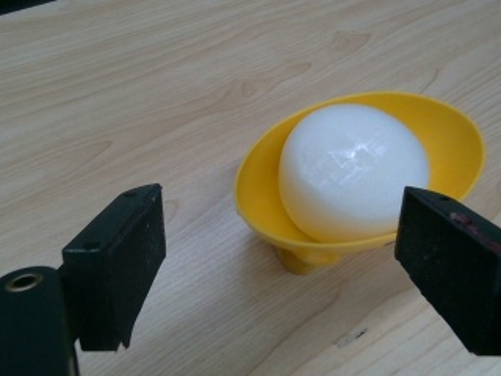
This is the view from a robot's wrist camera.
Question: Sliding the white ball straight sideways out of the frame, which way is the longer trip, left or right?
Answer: left

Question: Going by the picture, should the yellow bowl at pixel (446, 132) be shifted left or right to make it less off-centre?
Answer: left

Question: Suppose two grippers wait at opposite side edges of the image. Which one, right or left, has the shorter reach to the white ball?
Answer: right

